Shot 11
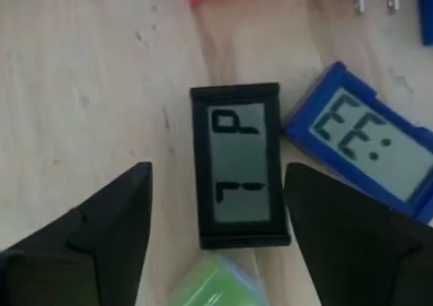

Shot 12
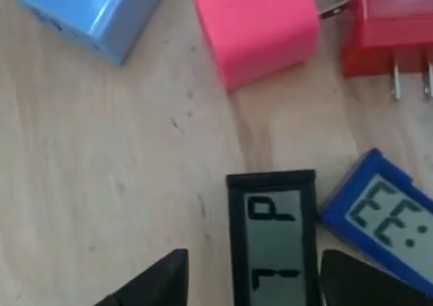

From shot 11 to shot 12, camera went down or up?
Up.
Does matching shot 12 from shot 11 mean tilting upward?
Yes.
